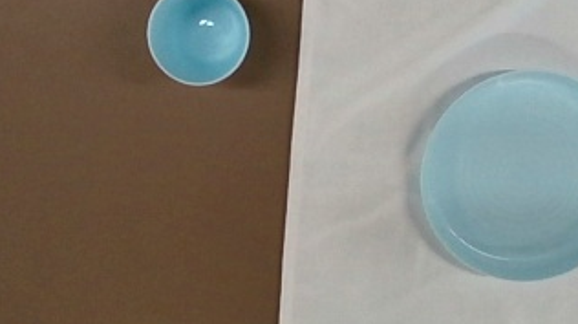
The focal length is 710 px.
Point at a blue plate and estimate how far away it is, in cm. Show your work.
Pixel: (527, 169)
Edges: (528, 72), (528, 279)
Size in pixels = 279 - 72 = 207 px
Actual size ~ 18.4 cm
Depth = focal length * actual size / size in pixels = 710 * 18.4 / 207 = 63.1 cm
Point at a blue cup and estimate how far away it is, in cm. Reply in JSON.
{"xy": [198, 28], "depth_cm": 60.8}
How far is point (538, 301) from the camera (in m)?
0.639
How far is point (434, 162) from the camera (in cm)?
61.8
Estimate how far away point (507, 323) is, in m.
0.642
